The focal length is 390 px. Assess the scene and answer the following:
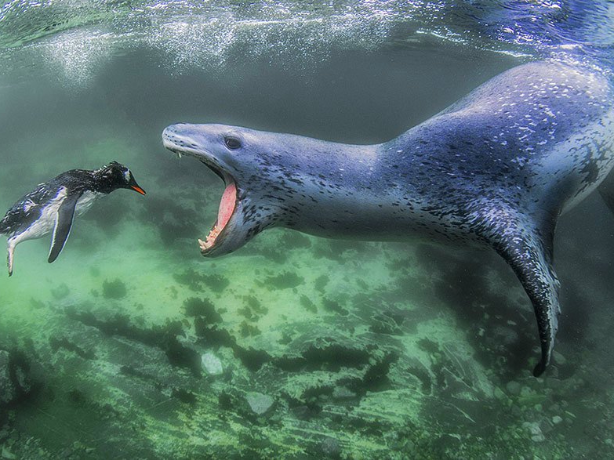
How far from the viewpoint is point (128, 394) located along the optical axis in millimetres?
3871

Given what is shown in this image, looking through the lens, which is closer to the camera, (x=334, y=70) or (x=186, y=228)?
(x=186, y=228)

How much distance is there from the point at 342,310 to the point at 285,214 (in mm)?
2414

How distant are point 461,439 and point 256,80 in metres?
26.8

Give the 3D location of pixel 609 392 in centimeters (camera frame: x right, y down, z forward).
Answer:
(323, 174, 419)

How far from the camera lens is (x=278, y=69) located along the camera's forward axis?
2394 cm

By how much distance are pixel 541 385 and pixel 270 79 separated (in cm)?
2666

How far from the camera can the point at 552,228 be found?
323 cm

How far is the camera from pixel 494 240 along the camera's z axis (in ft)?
9.54

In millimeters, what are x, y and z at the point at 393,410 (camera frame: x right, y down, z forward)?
(822, 1723, 3712)

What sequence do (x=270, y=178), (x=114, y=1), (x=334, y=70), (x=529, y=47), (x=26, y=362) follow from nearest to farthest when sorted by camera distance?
(x=270, y=178), (x=26, y=362), (x=114, y=1), (x=529, y=47), (x=334, y=70)

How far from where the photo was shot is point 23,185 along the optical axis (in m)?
9.56

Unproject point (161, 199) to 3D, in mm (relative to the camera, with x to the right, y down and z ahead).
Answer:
(-3060, -643, 8104)

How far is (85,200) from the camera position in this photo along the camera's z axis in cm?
425

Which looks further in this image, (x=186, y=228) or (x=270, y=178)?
(x=186, y=228)

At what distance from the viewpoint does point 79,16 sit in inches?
372

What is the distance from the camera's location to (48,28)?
1028 cm

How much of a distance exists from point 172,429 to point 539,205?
3723 millimetres

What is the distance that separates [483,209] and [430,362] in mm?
2092

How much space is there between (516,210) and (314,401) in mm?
2514

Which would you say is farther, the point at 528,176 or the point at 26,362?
the point at 26,362

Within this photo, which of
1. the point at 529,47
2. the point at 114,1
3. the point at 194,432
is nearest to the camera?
the point at 194,432

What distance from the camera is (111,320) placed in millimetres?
4917
